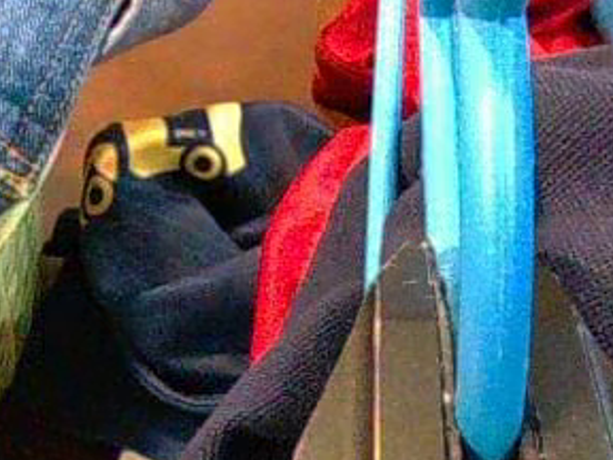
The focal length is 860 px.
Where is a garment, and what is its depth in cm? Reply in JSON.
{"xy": [137, 350], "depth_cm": 21.3}
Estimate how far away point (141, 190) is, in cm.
24.8
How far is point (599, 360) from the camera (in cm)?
8.1
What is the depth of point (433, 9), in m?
0.125
